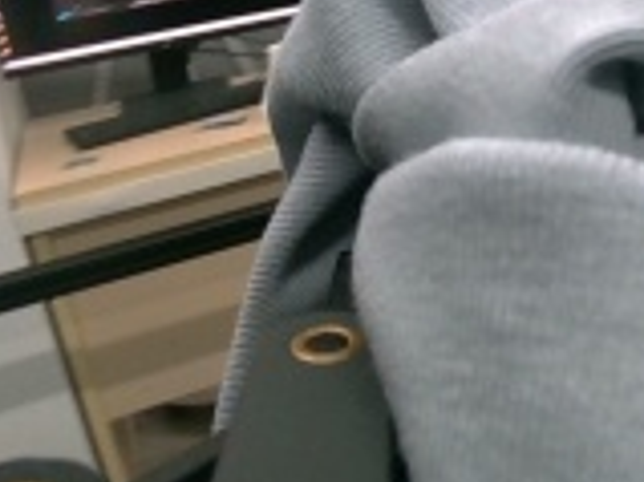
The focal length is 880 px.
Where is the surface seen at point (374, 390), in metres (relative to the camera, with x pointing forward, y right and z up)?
(0.079, 0.005, -0.013)

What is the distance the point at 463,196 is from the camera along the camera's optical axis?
7.3 centimetres

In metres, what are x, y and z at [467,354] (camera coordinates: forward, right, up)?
(0.070, 0.012, -0.009)

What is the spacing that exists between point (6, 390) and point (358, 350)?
4.667 ft

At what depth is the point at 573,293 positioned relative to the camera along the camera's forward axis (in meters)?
0.066

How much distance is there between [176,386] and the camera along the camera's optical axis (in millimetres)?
1497

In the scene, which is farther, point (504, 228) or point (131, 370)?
point (131, 370)

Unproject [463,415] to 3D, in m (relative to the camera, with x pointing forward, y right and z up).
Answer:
(0.069, 0.011, -0.013)

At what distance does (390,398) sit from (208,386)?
1464mm

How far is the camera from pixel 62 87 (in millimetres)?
1985

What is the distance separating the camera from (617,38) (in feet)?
0.259

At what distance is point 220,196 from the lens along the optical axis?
1.495 metres

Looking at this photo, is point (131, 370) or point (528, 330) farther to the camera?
point (131, 370)

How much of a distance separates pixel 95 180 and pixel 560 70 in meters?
1.448

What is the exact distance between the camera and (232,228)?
3.832 ft

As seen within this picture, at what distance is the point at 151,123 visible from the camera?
5.525 feet

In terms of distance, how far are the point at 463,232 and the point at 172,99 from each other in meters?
1.778

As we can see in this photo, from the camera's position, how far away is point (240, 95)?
174.7cm

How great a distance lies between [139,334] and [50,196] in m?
0.257
